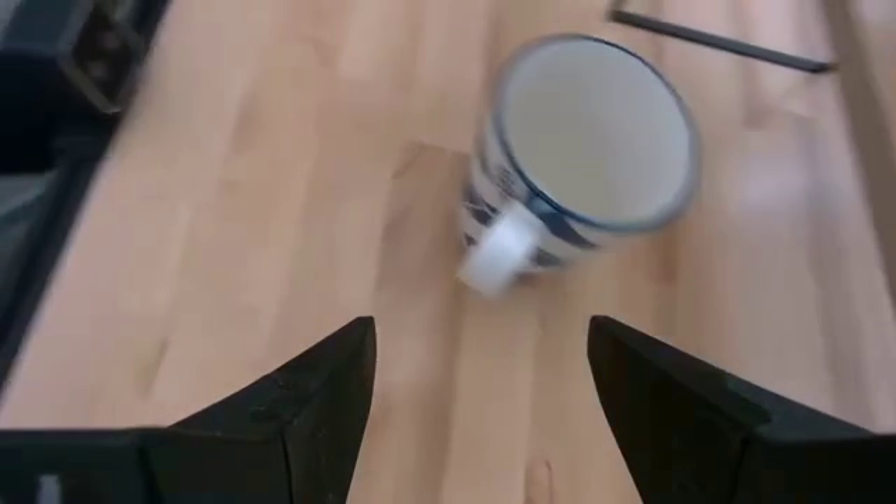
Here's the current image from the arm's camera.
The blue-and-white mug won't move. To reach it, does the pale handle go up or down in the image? up
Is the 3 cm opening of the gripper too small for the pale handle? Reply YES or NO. NO
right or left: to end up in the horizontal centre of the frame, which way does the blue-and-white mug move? left
